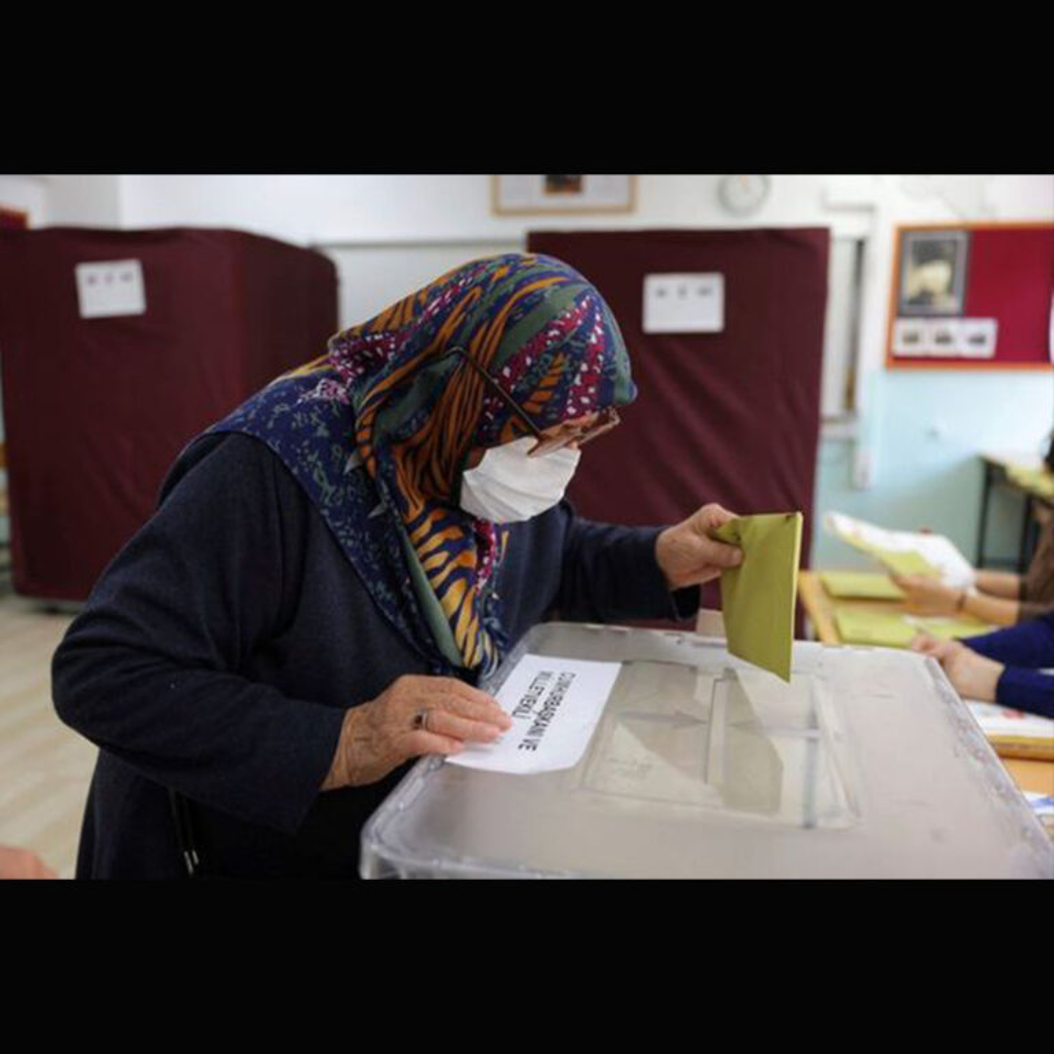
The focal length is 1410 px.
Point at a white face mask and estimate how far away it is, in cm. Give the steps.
Pixel: (516, 482)
Edge pixels: (461, 500), (577, 461)
Span in the image = √((577 - 461)² + (500 - 461)²) = 122 px
Real span ≈ 11.1 cm
Depth = focal length · real span / span in the image = 1410 · 11.1 / 122 = 128.3 cm
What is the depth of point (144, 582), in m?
1.11
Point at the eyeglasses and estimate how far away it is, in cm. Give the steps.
Pixel: (546, 439)
Edge pixels: (456, 349), (594, 438)
Span in the image = √((594 - 456)² + (438 - 349)²) = 164 px
Real span ≈ 14.9 cm
Depth = focal length · real span / span in the image = 1410 · 14.9 / 164 = 128.1 cm
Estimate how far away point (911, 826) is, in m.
0.97
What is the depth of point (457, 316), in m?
1.21
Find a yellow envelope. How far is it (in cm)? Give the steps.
Pixel: (762, 588)
Edge pixels: (762, 667), (763, 515)
Span in the image = √((763 - 762)² + (667 - 515)²) = 152 px
Real span ≈ 13.2 cm
Depth = focal length · real span / span in the image = 1410 · 13.2 / 152 = 122.4 cm
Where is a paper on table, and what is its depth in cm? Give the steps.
Pixel: (545, 715)
Edge pixels: (465, 767), (621, 663)
Span in the image = √((621 - 465)² + (767 - 663)²) = 187 px
Real span ≈ 15.1 cm
Depth = focal length · real span / span in the image = 1410 · 15.1 / 187 = 113.9 cm
